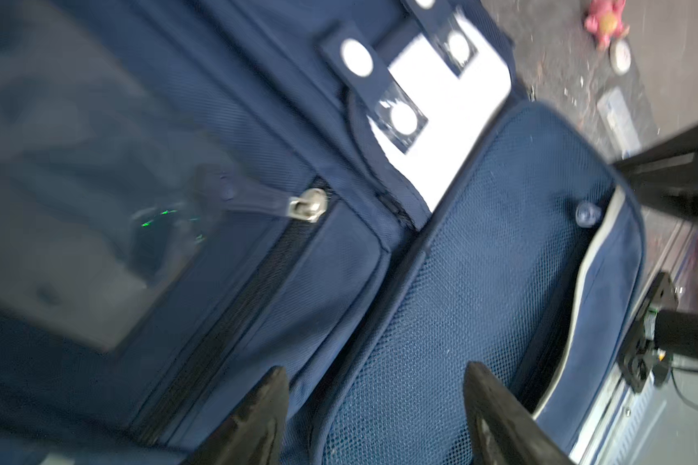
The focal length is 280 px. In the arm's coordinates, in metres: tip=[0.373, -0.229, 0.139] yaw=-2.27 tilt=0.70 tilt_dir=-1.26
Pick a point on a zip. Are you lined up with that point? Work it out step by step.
Zip: at (253, 301)
Going straight down, the gripper lands at: (340, 354)
Offset right in the image ≈ -0.038 m
Offset up in the image ≈ 0.025 m
Image right, in the arm's axes = (cos(yaw), sin(yaw)) = (cos(-2.27), sin(-2.27)) = (-0.644, -0.765)
Image up, in the arm's axes = (-sin(yaw), cos(yaw)) = (0.765, -0.644)
Move = offset right × image right + offset up × image up = -0.038 × (-0.644, -0.765) + 0.025 × (0.765, -0.644) = (0.044, 0.013) m
New position = tip + move = (0.373, -0.229) + (0.044, 0.013) = (0.417, -0.216) m
Length of the move = √(0.044² + 0.013²) = 0.046 m
Lined up (within 0.02 m)? 0.046 ≥ 0.02, so no
